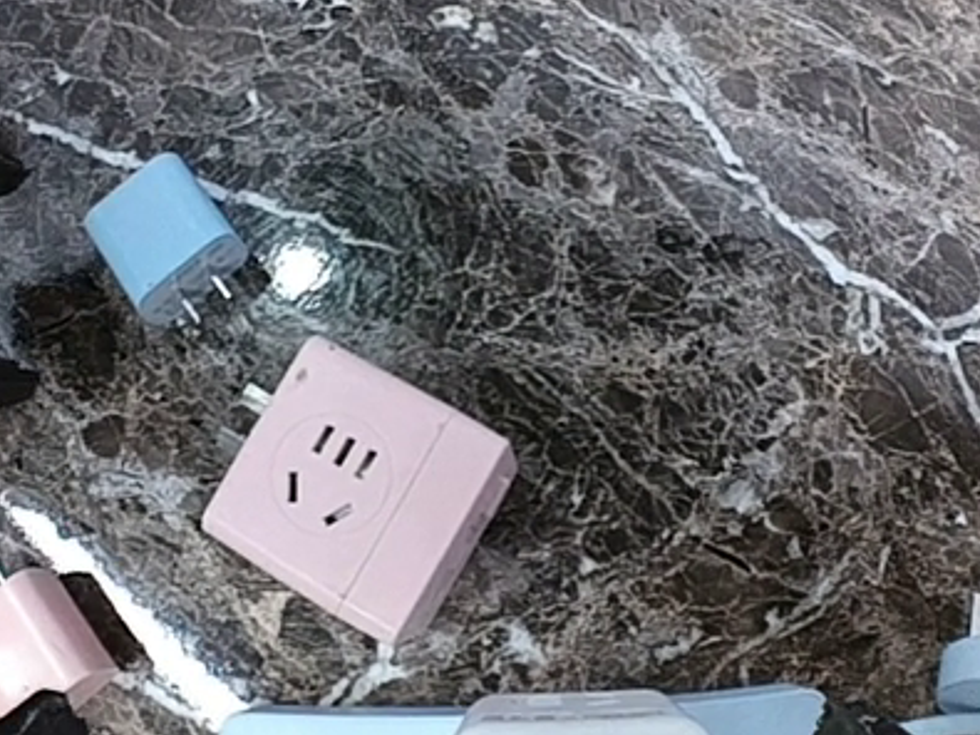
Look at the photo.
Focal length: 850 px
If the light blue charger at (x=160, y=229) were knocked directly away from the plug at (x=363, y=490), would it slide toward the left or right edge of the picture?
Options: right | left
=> left
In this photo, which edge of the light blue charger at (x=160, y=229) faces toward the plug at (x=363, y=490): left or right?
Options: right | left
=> right
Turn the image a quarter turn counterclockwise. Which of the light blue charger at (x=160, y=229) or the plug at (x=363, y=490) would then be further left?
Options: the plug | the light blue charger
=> the light blue charger
